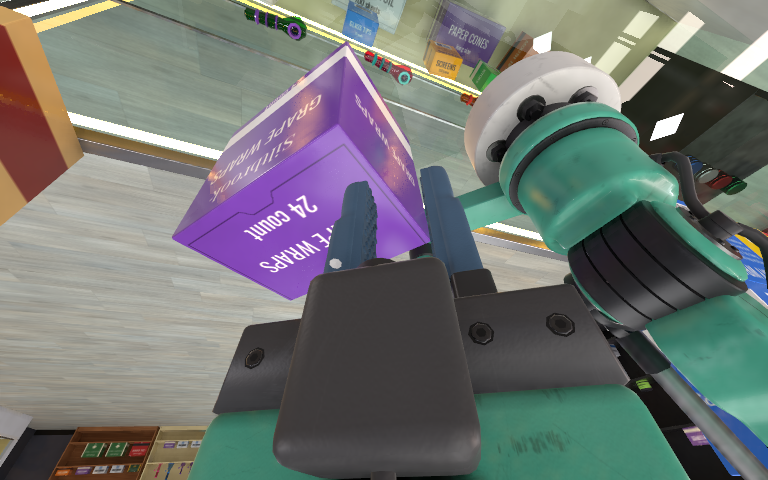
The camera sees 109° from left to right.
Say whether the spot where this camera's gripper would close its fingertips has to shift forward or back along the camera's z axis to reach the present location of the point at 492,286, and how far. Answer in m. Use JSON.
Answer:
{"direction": "back", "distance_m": 0.058}

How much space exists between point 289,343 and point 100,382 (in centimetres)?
595.5

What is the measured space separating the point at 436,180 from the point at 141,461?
31.968 ft

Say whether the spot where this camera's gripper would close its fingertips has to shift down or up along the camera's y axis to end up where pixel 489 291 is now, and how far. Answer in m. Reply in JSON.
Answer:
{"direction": "down", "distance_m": 0.035}

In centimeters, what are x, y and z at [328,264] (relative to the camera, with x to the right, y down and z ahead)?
(-1.8, 0.8, 8.9)

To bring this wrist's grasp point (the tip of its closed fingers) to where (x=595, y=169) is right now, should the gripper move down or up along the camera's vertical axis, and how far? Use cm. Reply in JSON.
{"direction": "up", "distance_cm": 2.7}

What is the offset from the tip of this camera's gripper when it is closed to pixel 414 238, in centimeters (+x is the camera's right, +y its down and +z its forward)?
(1.8, 2.1, 9.6)

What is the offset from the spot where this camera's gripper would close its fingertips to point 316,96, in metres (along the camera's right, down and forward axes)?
(-0.055, -0.082, 0.076)

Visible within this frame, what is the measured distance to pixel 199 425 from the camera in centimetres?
677.0

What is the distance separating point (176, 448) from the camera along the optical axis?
6.642 meters

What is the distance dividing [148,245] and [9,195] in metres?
2.078

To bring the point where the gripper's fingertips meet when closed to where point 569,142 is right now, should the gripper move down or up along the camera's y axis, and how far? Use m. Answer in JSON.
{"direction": "up", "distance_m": 0.055}

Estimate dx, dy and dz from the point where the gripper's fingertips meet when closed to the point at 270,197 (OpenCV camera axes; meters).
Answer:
(-0.081, -0.006, 0.057)

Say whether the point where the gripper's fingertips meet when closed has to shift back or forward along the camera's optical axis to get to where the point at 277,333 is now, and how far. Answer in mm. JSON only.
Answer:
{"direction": "back", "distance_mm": 60}

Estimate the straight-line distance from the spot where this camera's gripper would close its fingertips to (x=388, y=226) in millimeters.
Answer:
85

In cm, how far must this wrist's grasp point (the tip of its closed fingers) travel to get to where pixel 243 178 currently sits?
12.0

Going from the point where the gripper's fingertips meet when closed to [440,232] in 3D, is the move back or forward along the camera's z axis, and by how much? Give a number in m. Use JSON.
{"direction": "back", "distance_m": 0.038}

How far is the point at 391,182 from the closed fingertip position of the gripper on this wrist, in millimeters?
68

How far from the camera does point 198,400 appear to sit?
5.006 meters

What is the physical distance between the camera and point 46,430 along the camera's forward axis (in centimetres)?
613.6
